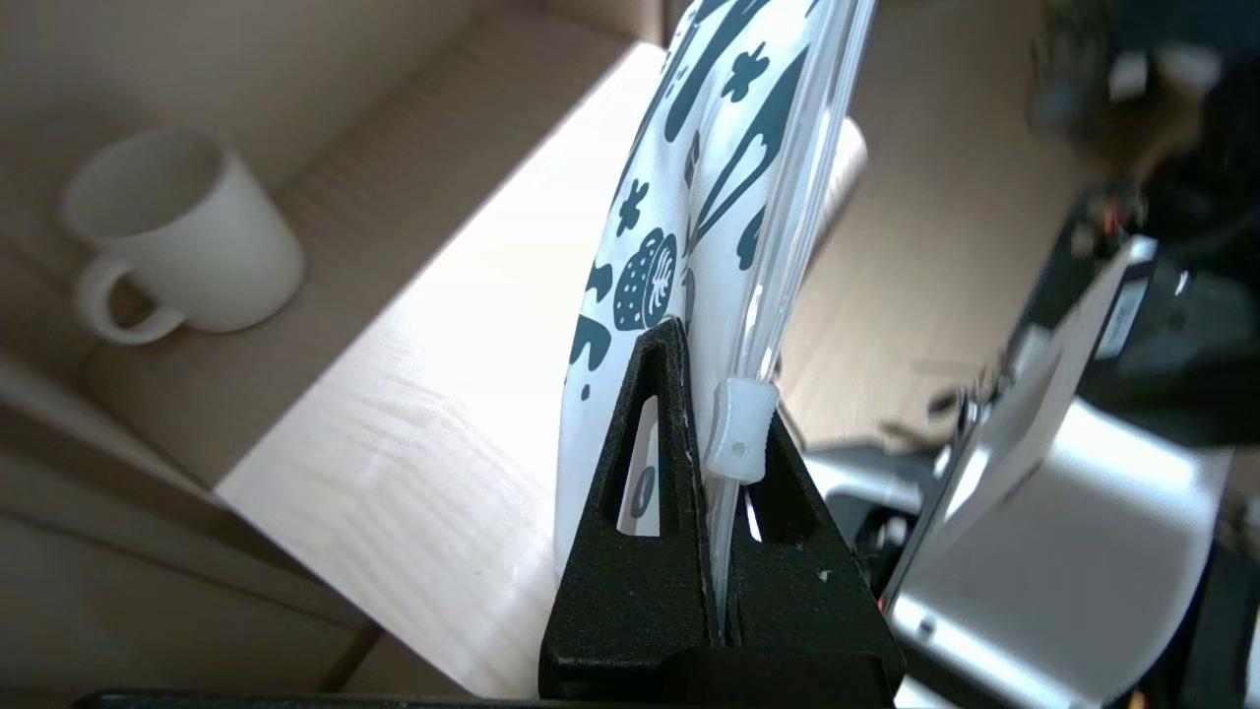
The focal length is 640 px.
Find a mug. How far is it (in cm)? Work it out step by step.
Pixel: (186, 232)
Opposite edges: (163, 129), (197, 329)
Apparent size = √((197 − 163)² + (329 − 129)²) = 203 px
Actual size ≈ 11.7 cm
Depth = focal length × actual size ÷ apparent size = 640 × 11.7 ÷ 203 = 36.9 cm
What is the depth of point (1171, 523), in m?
0.251
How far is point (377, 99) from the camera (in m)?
0.497
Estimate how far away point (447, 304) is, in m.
0.409
